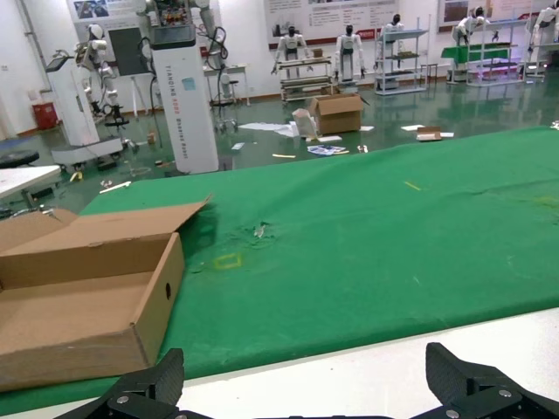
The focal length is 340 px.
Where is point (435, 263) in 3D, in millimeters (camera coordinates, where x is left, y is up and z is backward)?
(-191, -67, -414)

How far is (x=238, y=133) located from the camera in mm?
4440

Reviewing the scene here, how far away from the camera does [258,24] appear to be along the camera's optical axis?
5.748 meters

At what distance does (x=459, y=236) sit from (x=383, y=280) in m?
0.149

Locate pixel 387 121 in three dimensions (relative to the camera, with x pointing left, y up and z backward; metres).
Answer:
(-1.339, 1.049, -4.172)

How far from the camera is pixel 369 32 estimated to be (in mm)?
5851

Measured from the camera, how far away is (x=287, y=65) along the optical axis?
594.7 cm

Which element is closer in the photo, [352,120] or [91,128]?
[91,128]

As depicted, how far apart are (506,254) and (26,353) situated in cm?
51.4

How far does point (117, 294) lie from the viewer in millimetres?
413

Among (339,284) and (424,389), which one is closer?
(424,389)

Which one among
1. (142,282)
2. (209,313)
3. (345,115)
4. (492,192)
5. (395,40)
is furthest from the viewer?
(395,40)

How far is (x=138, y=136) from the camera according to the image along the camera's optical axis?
4.495 meters

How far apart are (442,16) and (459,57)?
2.452 ft

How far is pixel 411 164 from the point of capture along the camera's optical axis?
0.750 meters

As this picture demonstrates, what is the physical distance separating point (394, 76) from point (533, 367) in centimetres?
625.0

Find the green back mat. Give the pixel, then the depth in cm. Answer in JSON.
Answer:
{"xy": [393, 236], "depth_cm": 48.3}

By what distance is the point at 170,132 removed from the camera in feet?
7.059
